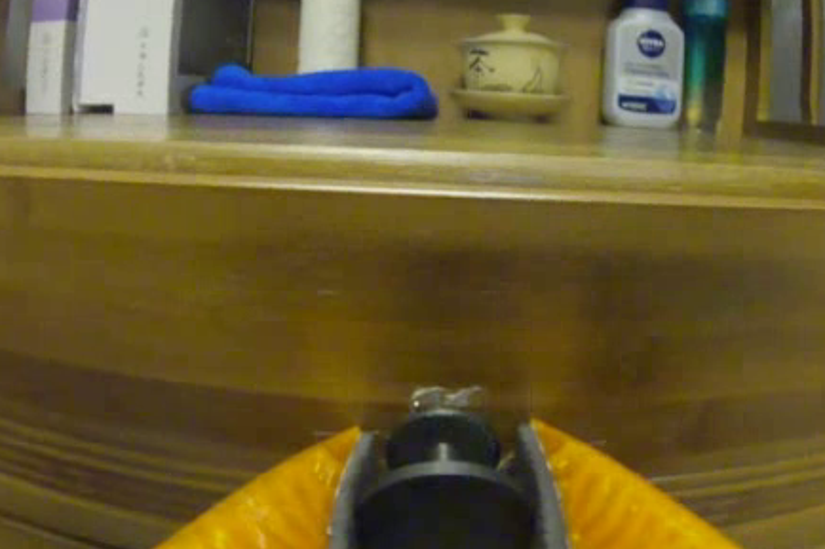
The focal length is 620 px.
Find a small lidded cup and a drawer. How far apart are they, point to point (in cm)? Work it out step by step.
Small lidded cup: at (510, 65), depth: about 41.7 cm
Drawer: at (440, 320), depth: about 14.1 cm
Offset across the image: about 14.8 cm
Depth offset = 41.7 - 14.1 = 27.6 cm
Straight-line distance = sqrt(offset across the image^2 + depth offset^2) = sqrt(14.8^2 + 27.6^2) = 31.3 cm
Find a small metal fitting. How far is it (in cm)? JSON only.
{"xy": [447, 397], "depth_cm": 14.4}
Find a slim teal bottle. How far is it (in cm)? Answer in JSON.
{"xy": [704, 48], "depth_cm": 47.5}
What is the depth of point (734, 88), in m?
0.501
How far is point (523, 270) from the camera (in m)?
0.139
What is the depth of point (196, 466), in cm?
14.4
